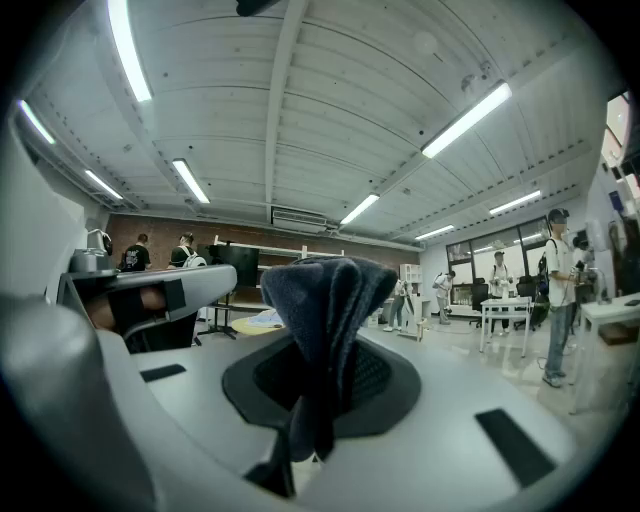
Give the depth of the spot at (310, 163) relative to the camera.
Close to 2.16 metres.
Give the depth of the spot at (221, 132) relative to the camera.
Close to 1.49 metres.
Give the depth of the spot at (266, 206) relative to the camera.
Close to 3.15 metres.
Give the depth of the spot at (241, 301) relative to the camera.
Close to 3.15 metres.
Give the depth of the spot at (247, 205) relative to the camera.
Close to 3.29 metres.
